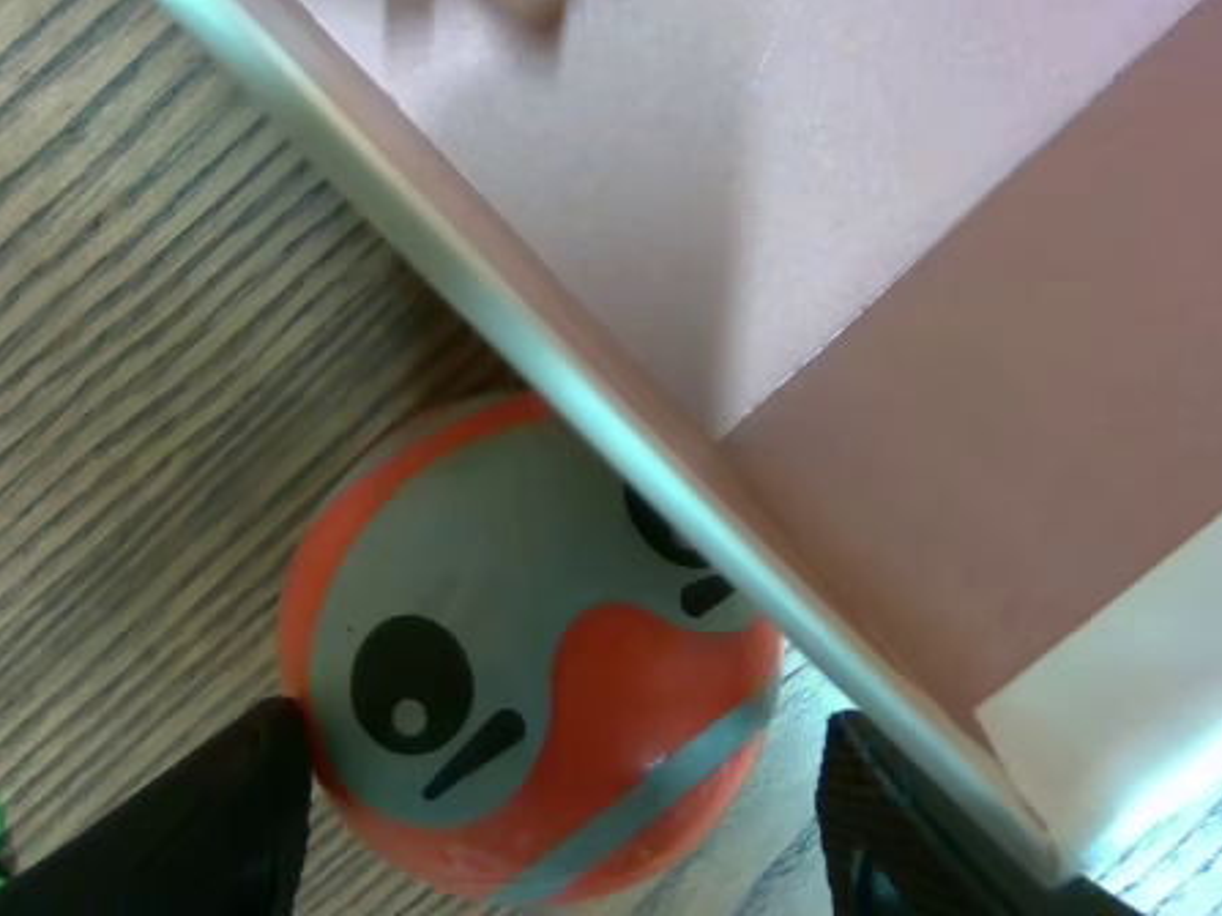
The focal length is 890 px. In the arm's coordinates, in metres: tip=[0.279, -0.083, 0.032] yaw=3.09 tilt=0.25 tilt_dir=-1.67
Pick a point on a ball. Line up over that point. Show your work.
Ball: pixel (531, 660)
Spot straight below the gripper: (560, 741)
Gap right in the image: about -0.003 m
Gap up in the image: about 0.010 m
Image right, in the arm's axes = (cos(yaw), sin(yaw)) = (cos(3.09), sin(3.09)) = (-0.999, 0.052)
Image up, in the arm's axes = (-sin(yaw), cos(yaw)) = (-0.052, -0.999)
Move = gap right * image right + gap up * image up = -0.003 * (-0.999, 0.052) + 0.010 * (-0.052, -0.999) = (0.002, -0.010) m
Goal = tip + move = (0.279, -0.083) + (0.002, -0.010) = (0.281, -0.093) m
Distance to move = sqrt(0.002^2 + (-0.010)^2) = 0.010 m
Lined up before moving (within 0.02 m)? 0.010 < 0.02, so yes
